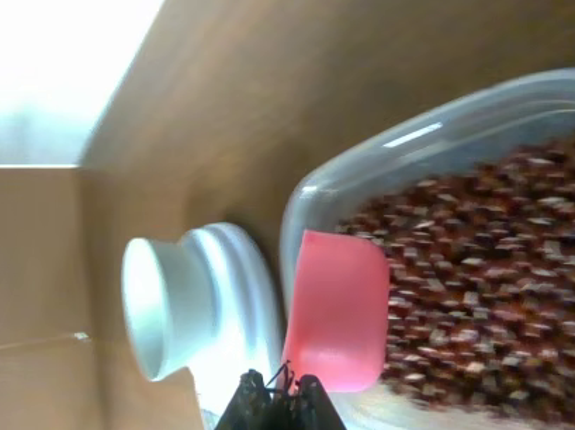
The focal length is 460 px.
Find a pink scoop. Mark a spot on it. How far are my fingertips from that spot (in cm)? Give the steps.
Where the fingertips would meet: at (288, 397), depth ~ 9.5 cm
Pink scoop: at (342, 281), depth ~ 11.1 cm
Ahead = object depth - fingertip depth = 11.1 - 9.5 = 1.6 cm
Right of the fingertips ~ 1.3 cm
Down from the fingertips ~ -2.2 cm
Straight-line distance = sqrt(ahead**2 + right**2 + down**2) = sqrt(1.6**2 + 1.3**2 + (-2.2)**2) = 3.0 cm
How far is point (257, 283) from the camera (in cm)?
35.4
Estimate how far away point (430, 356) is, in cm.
18.3
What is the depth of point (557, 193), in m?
0.142
